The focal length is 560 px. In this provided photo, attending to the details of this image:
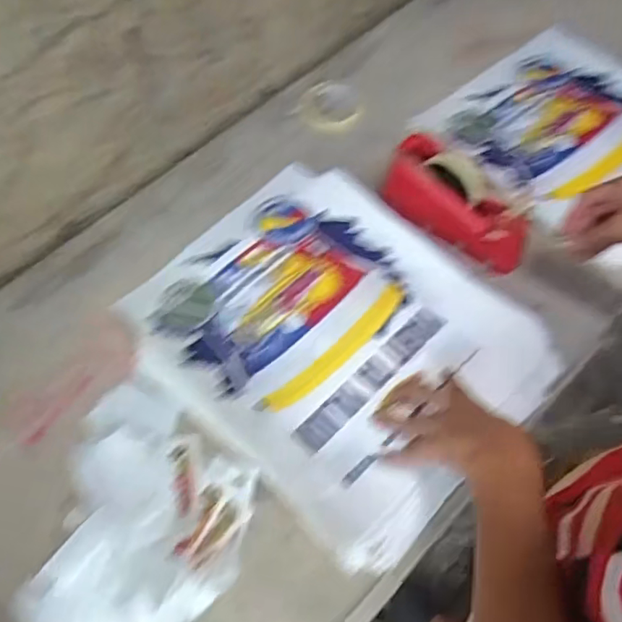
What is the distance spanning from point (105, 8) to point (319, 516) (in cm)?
62.9

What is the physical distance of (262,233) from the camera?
29.49 inches

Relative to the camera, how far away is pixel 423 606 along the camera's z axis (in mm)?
1236

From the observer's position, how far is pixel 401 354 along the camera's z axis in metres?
0.652

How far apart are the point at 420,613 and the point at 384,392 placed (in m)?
0.844

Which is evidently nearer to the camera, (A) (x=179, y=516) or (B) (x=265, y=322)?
(A) (x=179, y=516)

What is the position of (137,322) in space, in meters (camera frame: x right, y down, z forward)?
(-0.215, 0.014, 0.694)

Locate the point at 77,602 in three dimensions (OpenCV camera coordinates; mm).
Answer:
(-240, 298, 574)

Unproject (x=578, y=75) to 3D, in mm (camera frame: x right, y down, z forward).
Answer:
(420, -369, 879)

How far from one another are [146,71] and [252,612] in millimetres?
683

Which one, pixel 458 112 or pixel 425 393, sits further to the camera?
pixel 458 112

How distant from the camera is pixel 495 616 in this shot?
354mm

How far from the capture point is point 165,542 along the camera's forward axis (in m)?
0.603

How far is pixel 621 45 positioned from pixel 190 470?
958 mm

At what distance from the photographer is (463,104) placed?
87.1 cm

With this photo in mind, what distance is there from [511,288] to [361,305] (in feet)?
0.661

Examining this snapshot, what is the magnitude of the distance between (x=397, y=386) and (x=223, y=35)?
58.0 cm

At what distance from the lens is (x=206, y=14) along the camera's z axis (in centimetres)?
78.3

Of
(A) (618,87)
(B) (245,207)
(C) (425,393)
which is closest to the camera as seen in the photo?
(C) (425,393)

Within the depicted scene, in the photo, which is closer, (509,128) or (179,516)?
(179,516)

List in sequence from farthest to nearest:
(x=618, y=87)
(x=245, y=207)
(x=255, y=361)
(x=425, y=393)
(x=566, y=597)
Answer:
(x=618, y=87)
(x=245, y=207)
(x=255, y=361)
(x=425, y=393)
(x=566, y=597)

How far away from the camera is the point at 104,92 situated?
2.424 feet

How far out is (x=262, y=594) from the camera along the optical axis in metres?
0.582
